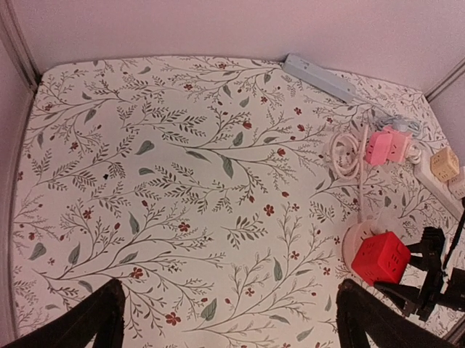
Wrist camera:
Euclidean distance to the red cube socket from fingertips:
279 millimetres
